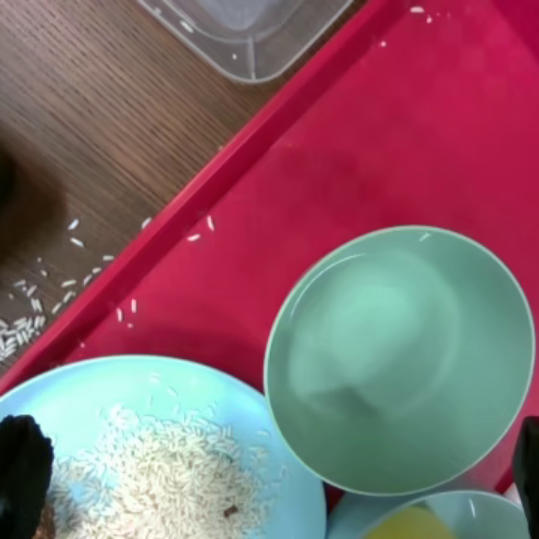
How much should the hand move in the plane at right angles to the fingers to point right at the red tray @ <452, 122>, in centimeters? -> right by 8 and up by 3
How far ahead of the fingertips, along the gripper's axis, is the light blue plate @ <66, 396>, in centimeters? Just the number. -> 11
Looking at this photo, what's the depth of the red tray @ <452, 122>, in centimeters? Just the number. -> 24
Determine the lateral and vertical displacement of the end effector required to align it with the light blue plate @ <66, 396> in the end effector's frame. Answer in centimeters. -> left by 10 and down by 8
